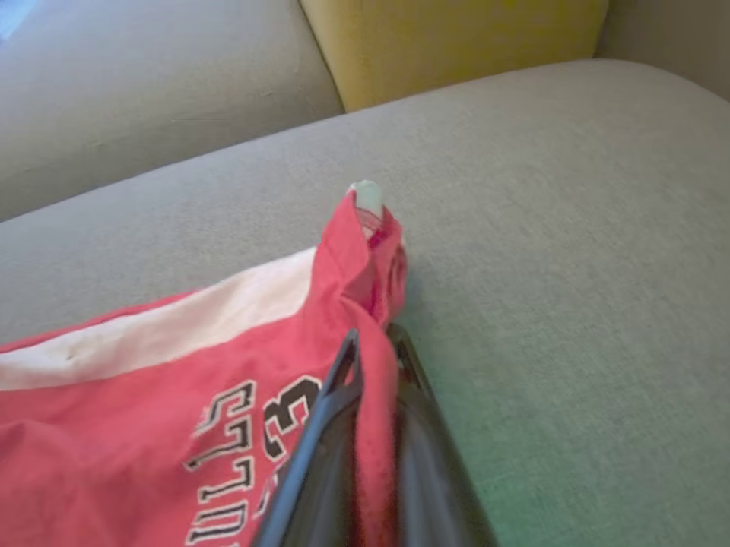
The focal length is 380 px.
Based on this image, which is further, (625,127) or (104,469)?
(625,127)

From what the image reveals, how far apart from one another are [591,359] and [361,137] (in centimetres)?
21.0

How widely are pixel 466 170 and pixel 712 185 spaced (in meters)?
0.132

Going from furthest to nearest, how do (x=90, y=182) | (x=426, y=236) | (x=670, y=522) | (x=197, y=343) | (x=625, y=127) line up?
(x=90, y=182) → (x=625, y=127) → (x=426, y=236) → (x=197, y=343) → (x=670, y=522)

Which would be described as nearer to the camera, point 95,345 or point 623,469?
point 623,469

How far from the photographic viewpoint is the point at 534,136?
248 mm

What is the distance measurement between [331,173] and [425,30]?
0.245m

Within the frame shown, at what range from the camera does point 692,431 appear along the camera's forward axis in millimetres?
132

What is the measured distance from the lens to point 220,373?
0.157m

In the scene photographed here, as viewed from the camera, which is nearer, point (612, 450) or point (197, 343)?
point (612, 450)

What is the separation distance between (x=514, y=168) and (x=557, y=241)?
0.063 m

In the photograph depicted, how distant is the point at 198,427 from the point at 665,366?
189mm

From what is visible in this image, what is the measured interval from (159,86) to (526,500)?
0.547 metres

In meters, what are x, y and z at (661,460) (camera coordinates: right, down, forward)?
(0.109, 0.069, 0.129)

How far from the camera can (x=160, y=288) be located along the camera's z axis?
221mm

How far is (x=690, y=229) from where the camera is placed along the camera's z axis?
0.184 metres

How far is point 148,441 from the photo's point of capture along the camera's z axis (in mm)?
140

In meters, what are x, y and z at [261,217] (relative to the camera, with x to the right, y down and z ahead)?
(-0.065, -0.035, 0.243)

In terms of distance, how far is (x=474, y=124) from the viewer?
267 mm

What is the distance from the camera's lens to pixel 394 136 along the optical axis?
274 millimetres

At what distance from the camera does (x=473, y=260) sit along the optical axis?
19.2 centimetres

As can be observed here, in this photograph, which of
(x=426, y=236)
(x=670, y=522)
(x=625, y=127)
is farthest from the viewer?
(x=625, y=127)

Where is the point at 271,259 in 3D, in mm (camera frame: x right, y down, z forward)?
(-54, -8, 217)
